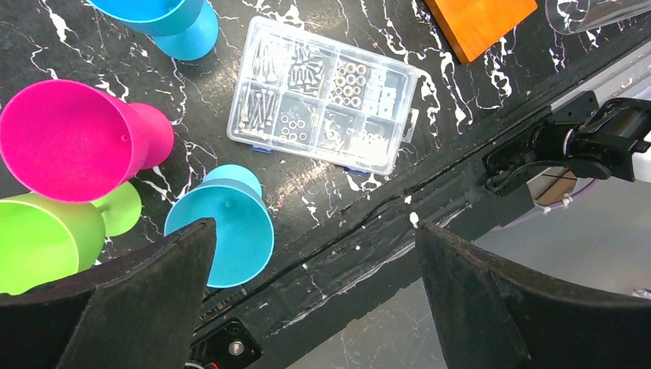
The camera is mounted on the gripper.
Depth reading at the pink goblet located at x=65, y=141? Looks like 27 cm.
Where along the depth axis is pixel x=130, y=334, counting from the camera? Roughly 8 cm.
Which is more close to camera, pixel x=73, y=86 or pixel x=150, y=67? Pixel x=73, y=86 sits closer.
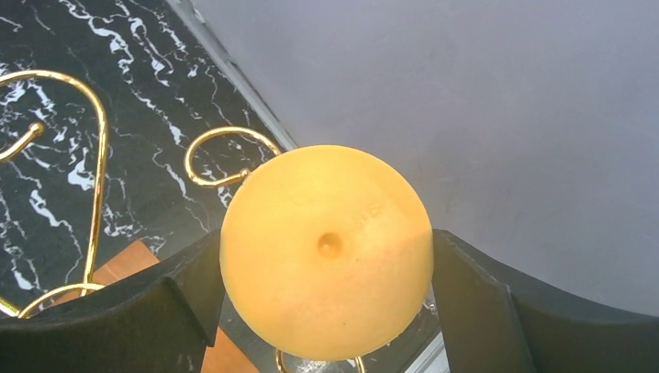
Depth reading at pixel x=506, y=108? Looks like 28 cm.
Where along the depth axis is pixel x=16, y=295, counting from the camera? Roughly 44 cm.
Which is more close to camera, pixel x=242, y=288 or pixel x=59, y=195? Pixel x=242, y=288 sits closer.
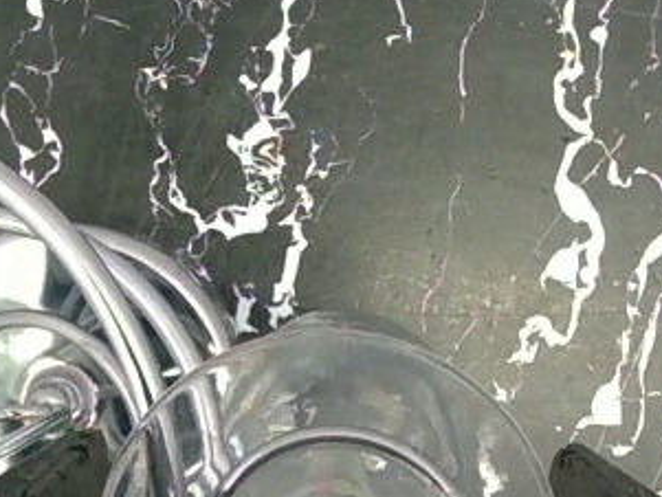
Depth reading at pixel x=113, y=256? Looks like 36 cm.
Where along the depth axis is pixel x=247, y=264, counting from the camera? Roughly 40 cm.
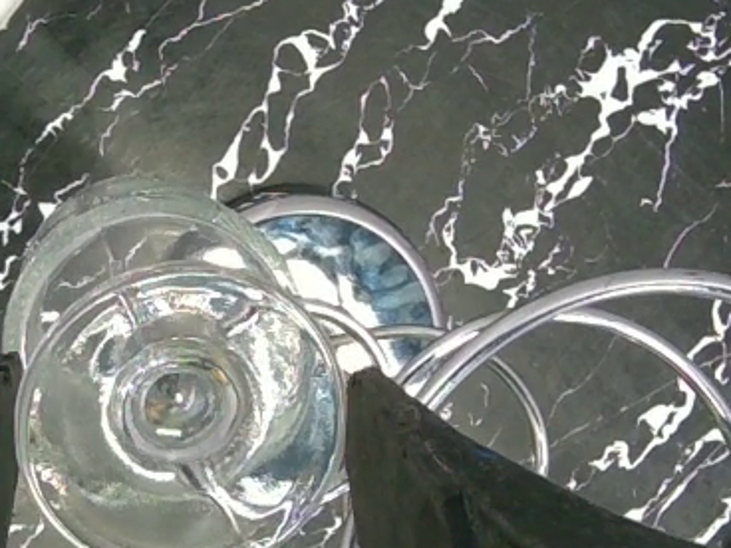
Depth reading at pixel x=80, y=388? Looks like 14 cm.
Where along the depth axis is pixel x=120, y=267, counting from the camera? Roughly 15 cm.
